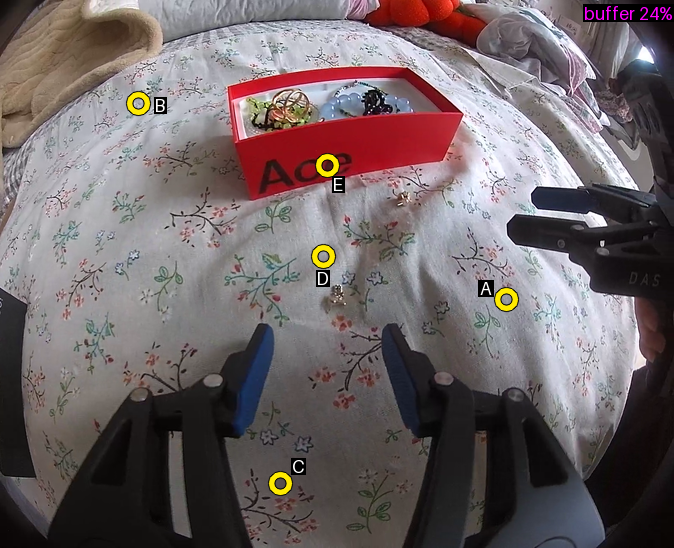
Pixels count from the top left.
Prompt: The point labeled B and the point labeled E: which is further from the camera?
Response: The point labeled B.

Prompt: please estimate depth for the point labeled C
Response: 9 centimetres.

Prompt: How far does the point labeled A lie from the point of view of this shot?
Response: 14 centimetres.

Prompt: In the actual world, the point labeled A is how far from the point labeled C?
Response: 18 centimetres.

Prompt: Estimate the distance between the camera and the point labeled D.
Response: 16 centimetres.

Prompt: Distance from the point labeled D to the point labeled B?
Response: 40 centimetres.

